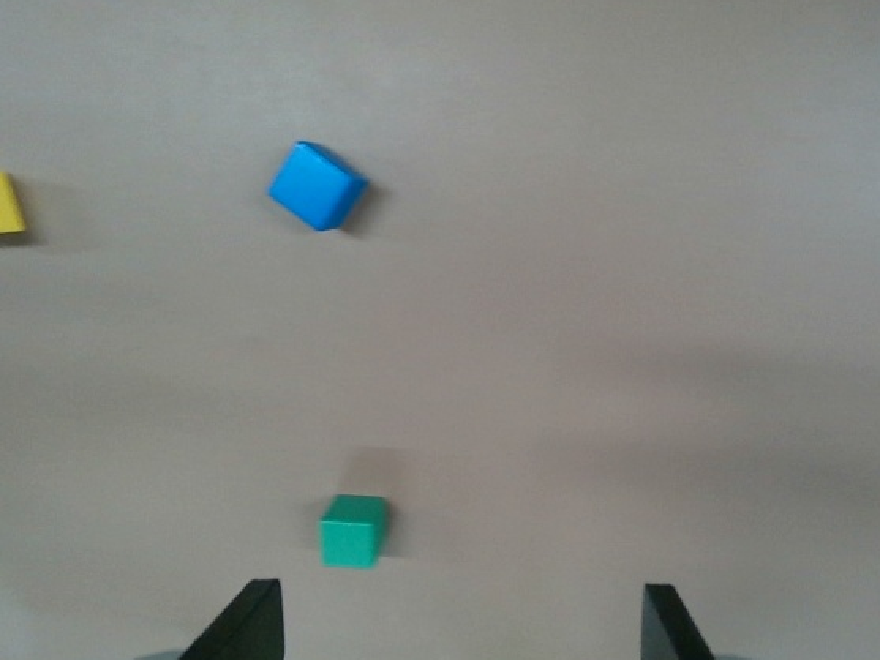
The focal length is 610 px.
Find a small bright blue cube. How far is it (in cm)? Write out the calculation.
Location: (318, 185)
Endpoints: (283, 164), (350, 209)
Size in pixels = sqrt((350 - 283)**2 + (209 - 164)**2) = 81 px
True size ~ 5.9 cm
Depth = focal length * true size / size in pixels = 610 * 5.9 / 81 = 44.4 cm
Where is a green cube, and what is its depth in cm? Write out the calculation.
Location: (353, 525)
Endpoints: (353, 496), (353, 567)
Size in pixels = 567 - 496 = 71 px
True size ~ 6.6 cm
Depth = focal length * true size / size in pixels = 610 * 6.6 / 71 = 56.7 cm
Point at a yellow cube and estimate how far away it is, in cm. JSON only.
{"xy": [11, 223], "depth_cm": 51.7}
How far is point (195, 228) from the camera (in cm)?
52.4
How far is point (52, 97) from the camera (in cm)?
49.6
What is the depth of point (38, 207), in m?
0.523
